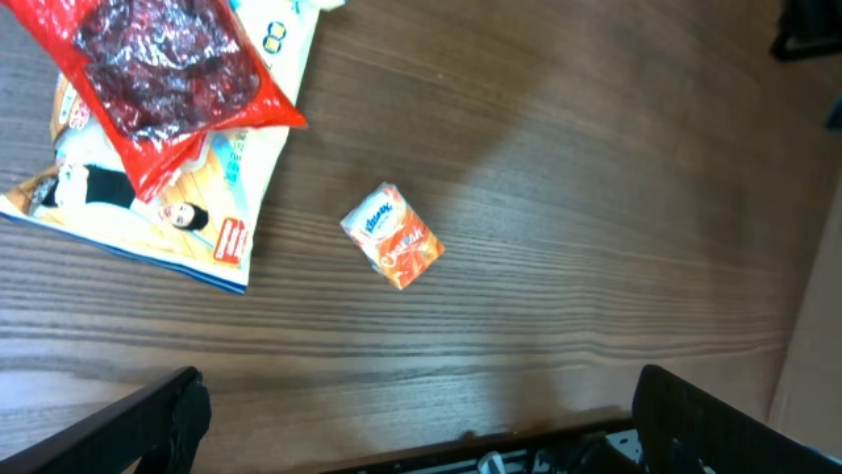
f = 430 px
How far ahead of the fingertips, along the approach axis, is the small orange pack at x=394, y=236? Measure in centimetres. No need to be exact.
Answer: 23 cm
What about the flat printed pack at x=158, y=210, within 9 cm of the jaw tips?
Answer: No
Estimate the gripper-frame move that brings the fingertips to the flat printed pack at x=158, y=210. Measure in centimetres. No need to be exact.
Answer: Left 15 cm, down 2 cm and forward 15 cm
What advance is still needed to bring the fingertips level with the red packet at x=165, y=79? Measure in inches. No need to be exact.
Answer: 7 in
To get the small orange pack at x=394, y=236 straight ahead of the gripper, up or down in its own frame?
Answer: Down
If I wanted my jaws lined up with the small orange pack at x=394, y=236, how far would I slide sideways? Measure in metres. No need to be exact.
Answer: Left 0.02 m
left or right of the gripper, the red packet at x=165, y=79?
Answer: Left
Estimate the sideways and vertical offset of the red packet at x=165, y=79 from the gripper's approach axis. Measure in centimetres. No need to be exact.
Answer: Left 13 cm and up 5 cm
